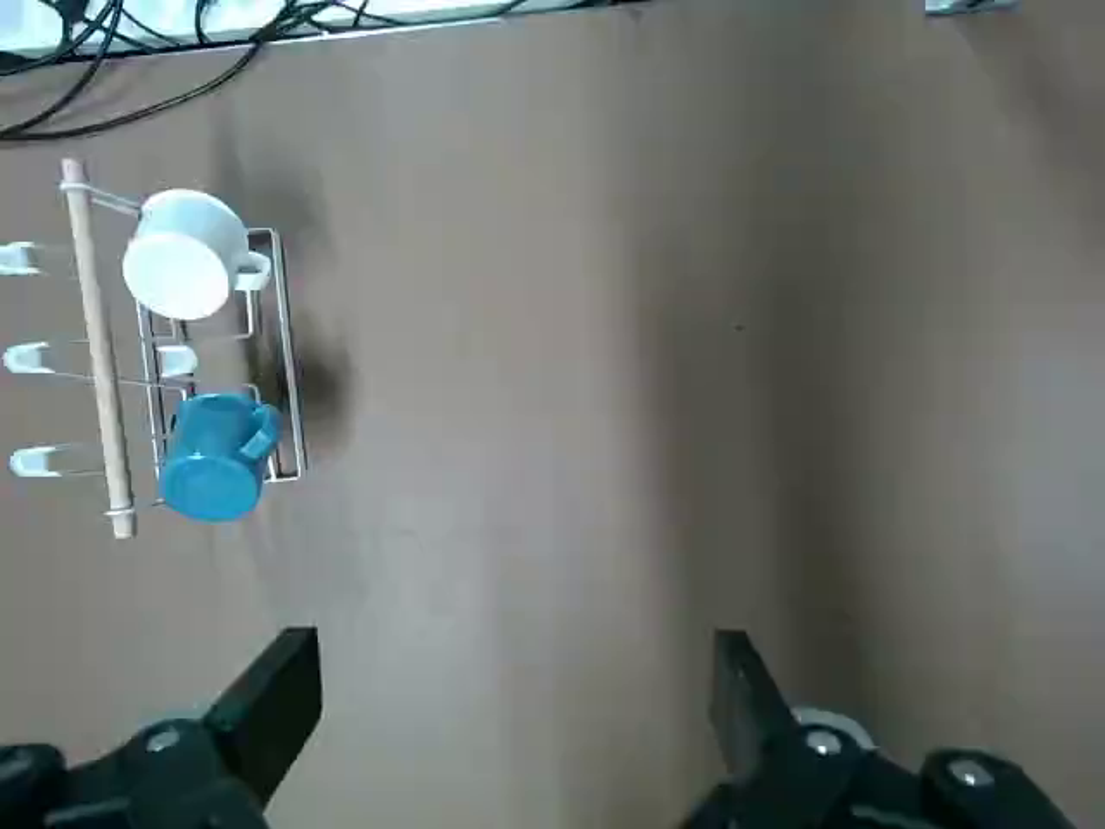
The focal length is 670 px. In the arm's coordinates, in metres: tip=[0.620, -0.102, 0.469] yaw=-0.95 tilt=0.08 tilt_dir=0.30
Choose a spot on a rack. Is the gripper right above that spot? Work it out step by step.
Rack: at (104, 348)
Where the gripper would land: (542, 452)
Offset right in the picture ≈ -0.293 m
Offset up in the picture ≈ 0.088 m
Picture right, in the arm's axes = (cos(yaw), sin(yaw)) = (cos(-0.95), sin(-0.95)) = (0.582, -0.813)
Picture up, in the arm's axes = (-sin(yaw), cos(yaw)) = (0.813, 0.582)
Move = offset right × picture right + offset up × picture up = -0.293 × (0.582, -0.813) + 0.088 × (0.813, 0.582) = (-0.099, 0.289) m
Target = tip + move = (0.620, -0.102) + (-0.099, 0.289) = (0.521, 0.187) m
Distance to move = √((-0.099)² + 0.289²) = 0.305 m
Lined up (within 0.02 m)? 0.305 ≥ 0.02, so no
